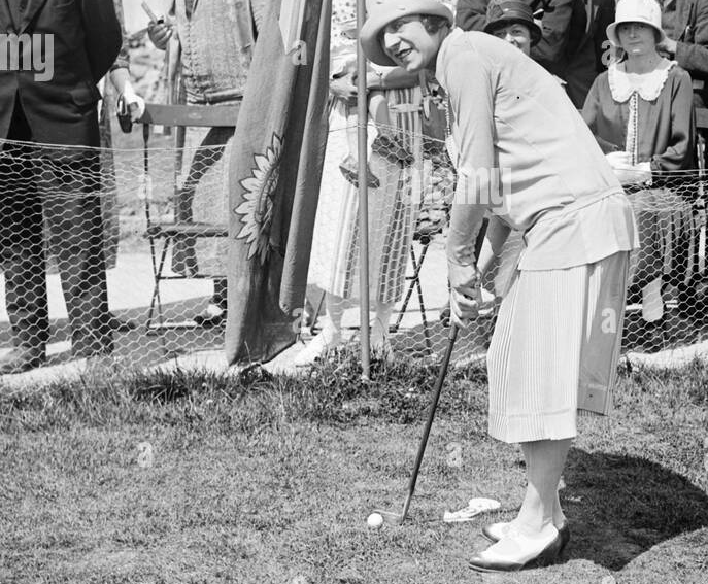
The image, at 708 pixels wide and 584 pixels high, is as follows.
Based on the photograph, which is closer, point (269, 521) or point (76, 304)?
point (269, 521)

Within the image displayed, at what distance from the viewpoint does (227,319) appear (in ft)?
25.1

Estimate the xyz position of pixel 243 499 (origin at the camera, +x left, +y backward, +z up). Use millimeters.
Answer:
(396, -5991, -747)

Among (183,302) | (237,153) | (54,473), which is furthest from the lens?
(183,302)

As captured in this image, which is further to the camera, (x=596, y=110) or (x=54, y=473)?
(x=596, y=110)

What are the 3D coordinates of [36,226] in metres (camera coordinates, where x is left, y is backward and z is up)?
(1.52, -7.99, 0.32)

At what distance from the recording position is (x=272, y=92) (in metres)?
7.38

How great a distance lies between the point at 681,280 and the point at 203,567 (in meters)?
3.96

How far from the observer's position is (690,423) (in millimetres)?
6994

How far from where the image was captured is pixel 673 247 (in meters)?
8.38

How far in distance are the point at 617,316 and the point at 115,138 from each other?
30.1ft

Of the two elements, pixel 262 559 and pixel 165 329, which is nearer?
pixel 262 559

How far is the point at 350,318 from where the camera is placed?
27.8 feet

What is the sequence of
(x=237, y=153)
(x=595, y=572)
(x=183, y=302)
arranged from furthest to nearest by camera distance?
1. (x=183, y=302)
2. (x=237, y=153)
3. (x=595, y=572)

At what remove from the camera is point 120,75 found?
339 inches

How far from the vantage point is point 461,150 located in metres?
5.05

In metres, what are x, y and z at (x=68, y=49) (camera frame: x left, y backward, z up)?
(1.38, -7.98, 1.17)

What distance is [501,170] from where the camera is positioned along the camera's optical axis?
5143 millimetres

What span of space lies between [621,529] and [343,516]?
3.20 ft

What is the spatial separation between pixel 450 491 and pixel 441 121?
3775 millimetres

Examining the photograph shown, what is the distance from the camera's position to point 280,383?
7.36 m

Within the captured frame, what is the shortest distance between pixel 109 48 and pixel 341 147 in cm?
126

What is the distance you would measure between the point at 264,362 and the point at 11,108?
1742 millimetres
